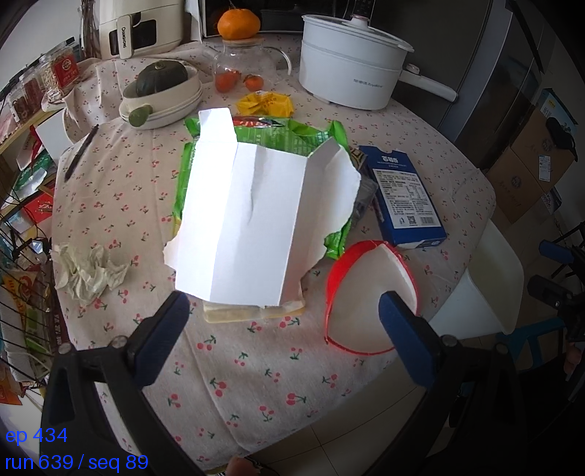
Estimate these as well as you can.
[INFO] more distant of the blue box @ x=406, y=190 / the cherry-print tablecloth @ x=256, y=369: The blue box.
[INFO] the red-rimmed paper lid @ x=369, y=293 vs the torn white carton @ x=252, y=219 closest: The torn white carton.
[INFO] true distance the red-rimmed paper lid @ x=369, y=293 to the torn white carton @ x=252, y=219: 14 cm.
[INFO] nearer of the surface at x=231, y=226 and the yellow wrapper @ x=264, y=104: The surface at x=231, y=226.
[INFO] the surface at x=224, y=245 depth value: 16 cm.
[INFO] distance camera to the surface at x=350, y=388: 17 cm.
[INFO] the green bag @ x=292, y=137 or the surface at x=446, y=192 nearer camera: The green bag @ x=292, y=137.
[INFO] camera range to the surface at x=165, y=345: 8 cm.
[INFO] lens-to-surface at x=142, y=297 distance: 18 cm.
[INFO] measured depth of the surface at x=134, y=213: 24 cm.
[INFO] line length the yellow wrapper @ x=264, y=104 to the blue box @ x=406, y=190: 28 cm.
